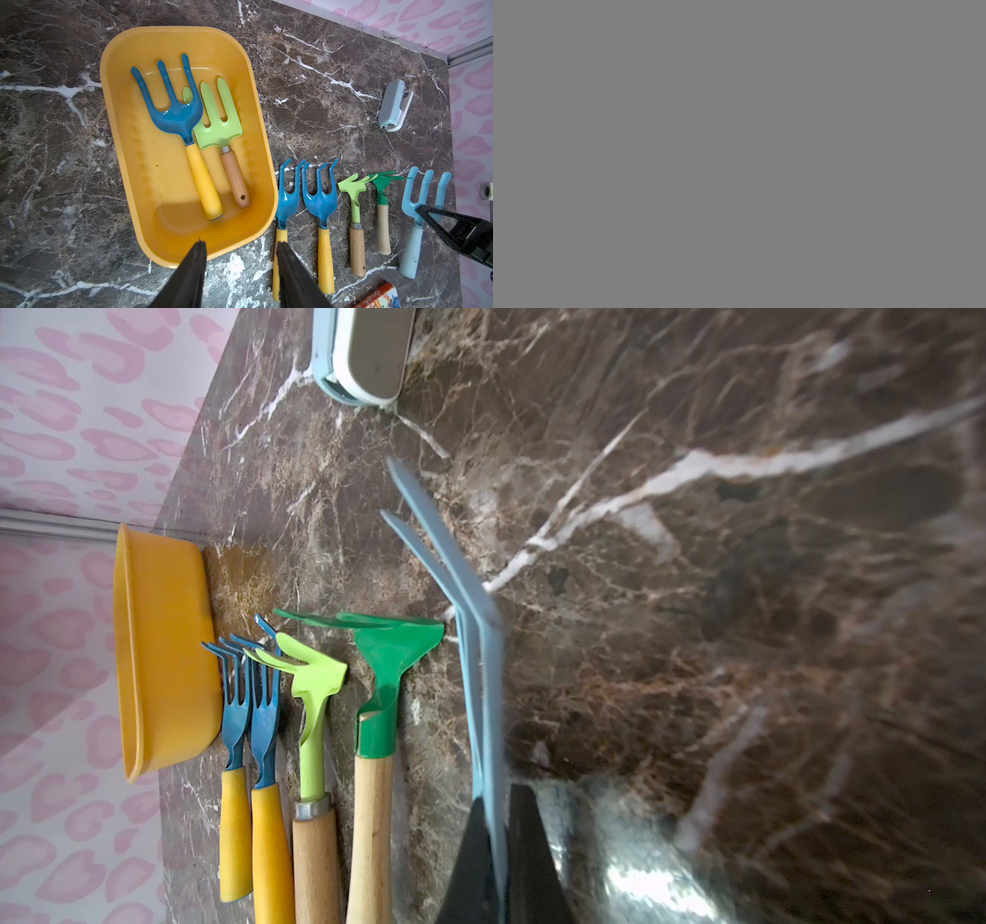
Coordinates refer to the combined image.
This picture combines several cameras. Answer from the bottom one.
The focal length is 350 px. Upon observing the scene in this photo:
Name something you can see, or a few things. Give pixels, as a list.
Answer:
- light blue rake [481,638]

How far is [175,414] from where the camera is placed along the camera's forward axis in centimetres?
46.1

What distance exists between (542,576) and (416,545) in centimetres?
6.5

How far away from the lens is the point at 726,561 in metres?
0.086

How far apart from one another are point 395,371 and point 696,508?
14.1cm

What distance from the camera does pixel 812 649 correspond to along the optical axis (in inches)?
3.01

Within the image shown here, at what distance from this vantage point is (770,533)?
0.265ft

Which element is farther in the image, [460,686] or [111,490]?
[111,490]

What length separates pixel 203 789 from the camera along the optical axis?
1.423 feet

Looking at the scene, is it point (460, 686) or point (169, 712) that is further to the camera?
point (169, 712)

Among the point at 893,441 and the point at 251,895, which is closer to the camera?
the point at 893,441

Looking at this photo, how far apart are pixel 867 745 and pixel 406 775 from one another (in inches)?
6.33

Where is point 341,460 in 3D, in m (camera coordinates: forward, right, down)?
(0.202, -0.088, -0.085)

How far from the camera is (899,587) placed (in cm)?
6.8

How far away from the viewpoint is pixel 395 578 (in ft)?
0.563

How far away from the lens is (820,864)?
76 millimetres

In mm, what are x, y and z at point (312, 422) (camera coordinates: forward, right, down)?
(225, -117, -117)

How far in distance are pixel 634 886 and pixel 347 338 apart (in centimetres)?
20.9
